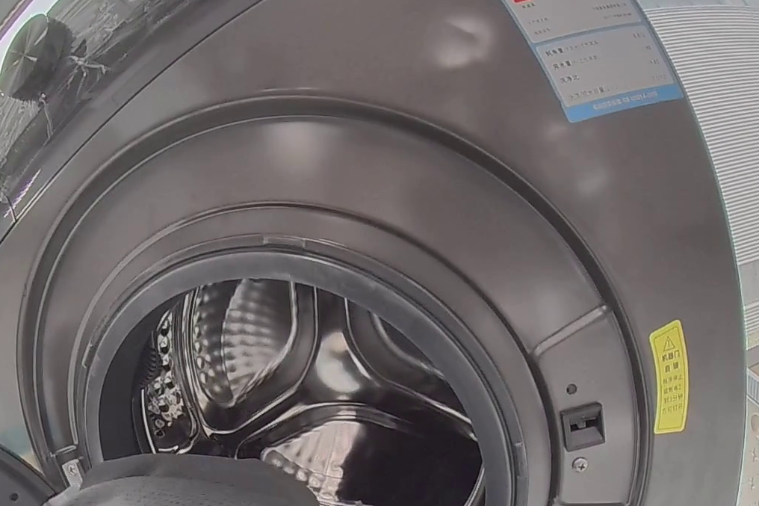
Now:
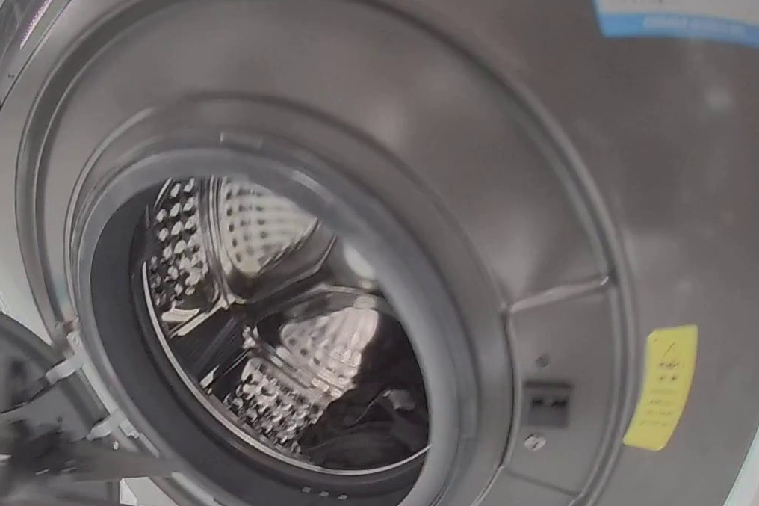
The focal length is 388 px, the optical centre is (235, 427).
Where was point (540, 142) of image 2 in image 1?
[533, 207]
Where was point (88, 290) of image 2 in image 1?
[96, 410]
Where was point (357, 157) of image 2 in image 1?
[386, 245]
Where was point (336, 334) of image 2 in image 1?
[312, 454]
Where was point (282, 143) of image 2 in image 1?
[317, 241]
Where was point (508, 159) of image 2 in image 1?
[511, 226]
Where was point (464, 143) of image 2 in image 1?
[475, 220]
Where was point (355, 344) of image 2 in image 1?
[334, 460]
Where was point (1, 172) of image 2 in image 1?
[2, 293]
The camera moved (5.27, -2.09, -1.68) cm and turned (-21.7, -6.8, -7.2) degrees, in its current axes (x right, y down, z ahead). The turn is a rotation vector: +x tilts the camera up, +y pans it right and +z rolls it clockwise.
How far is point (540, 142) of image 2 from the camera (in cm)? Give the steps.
Same point in image 1: (533, 207)
Lens distortion: too large to triangulate
Depth ≈ 8.5 cm
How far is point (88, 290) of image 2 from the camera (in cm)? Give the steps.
Same point in image 1: (96, 410)
Lens distortion: too large to triangulate
Depth ≈ 28.9 cm
